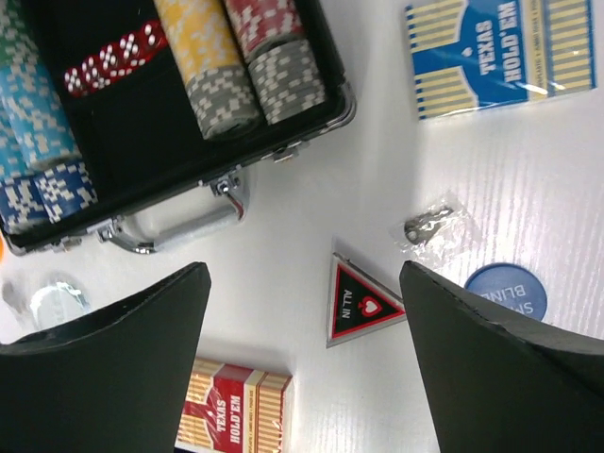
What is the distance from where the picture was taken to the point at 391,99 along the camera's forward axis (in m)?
0.24

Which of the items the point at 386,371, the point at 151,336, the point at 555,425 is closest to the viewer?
the point at 555,425

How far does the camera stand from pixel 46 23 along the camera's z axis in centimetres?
27.5

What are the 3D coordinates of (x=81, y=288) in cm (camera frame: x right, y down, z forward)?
(-20.1, 5.3, 32.8)

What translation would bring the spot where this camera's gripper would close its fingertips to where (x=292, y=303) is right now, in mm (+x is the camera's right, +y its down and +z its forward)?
(-9, 39, 127)

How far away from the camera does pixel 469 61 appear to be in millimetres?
204

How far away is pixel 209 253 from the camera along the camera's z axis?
0.29 metres

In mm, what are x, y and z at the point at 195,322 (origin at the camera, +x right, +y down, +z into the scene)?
(-40, 34, 133)

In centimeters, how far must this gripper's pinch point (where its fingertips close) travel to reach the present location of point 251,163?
11.5

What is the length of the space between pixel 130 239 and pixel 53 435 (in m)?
0.24

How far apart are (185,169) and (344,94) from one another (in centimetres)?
11.1

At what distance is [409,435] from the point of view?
0.27 meters

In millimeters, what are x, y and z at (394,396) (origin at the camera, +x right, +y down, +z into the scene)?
(64, 123, 268)

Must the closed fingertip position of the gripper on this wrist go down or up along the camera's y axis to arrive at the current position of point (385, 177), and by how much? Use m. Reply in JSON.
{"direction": "up", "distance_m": 0.051}

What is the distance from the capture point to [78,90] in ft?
0.88

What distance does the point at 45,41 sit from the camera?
10.67 inches

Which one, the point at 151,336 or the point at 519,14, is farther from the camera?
the point at 519,14

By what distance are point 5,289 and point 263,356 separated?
0.27 meters

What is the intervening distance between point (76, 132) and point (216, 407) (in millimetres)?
235

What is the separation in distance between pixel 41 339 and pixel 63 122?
25.4cm

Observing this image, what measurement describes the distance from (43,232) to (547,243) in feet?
1.17

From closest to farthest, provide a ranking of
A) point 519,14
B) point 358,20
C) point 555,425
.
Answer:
1. point 555,425
2. point 519,14
3. point 358,20

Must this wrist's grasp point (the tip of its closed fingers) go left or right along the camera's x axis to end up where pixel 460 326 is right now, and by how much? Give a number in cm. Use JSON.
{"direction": "right", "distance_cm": 4.1}

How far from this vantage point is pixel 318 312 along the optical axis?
10.73 inches

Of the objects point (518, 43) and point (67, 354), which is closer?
point (67, 354)

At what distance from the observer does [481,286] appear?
238 mm

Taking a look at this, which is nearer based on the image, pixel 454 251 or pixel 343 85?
pixel 343 85
